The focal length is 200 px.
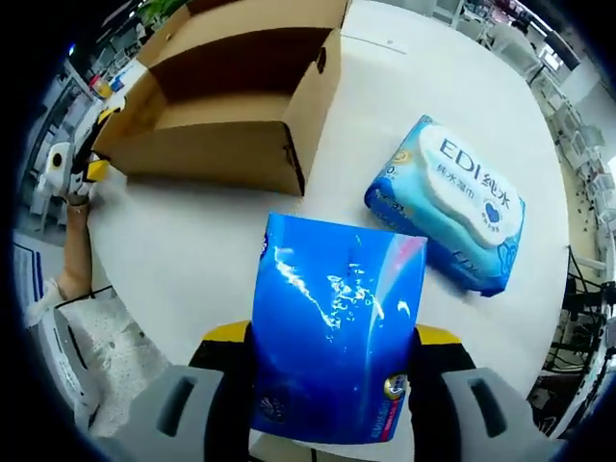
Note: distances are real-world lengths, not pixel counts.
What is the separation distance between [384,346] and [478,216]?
0.10 m

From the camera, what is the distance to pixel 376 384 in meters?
0.08

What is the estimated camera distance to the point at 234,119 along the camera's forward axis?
0.625 feet

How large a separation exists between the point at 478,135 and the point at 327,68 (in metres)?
0.22

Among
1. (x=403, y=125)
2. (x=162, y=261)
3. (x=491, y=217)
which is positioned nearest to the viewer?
(x=491, y=217)

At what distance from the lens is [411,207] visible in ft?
0.40

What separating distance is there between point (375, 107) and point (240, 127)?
173 millimetres

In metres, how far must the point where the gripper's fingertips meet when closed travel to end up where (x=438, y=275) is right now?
0.09

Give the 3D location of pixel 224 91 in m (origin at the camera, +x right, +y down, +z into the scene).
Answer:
(-0.139, -0.198, 0.203)

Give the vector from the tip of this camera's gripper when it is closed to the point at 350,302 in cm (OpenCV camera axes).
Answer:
(0.0, -2.6, -4.5)

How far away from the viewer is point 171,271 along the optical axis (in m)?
0.15

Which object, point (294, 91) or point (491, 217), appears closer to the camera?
point (491, 217)

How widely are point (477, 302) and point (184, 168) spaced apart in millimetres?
313

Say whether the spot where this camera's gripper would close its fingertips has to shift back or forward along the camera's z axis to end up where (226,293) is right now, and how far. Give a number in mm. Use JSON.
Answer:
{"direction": "forward", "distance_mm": 23}

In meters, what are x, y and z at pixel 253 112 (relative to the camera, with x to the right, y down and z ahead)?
(-0.082, -0.142, 0.192)

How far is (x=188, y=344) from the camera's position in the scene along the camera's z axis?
0.14m

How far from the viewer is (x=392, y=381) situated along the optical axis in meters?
0.08

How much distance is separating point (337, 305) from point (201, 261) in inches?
5.42

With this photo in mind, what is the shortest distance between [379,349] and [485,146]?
28.1 cm

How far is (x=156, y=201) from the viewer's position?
17.0cm

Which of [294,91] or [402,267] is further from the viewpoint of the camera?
[294,91]

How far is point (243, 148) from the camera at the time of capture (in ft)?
0.37

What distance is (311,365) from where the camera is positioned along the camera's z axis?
3.02 inches

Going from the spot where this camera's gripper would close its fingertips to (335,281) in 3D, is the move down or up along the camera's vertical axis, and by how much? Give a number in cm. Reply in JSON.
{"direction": "up", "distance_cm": 3.5}

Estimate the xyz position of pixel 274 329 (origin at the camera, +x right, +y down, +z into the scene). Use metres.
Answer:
(-0.022, 0.042, 0.081)

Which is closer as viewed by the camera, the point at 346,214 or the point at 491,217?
the point at 491,217

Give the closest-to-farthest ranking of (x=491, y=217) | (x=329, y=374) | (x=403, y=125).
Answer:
(x=329, y=374), (x=491, y=217), (x=403, y=125)
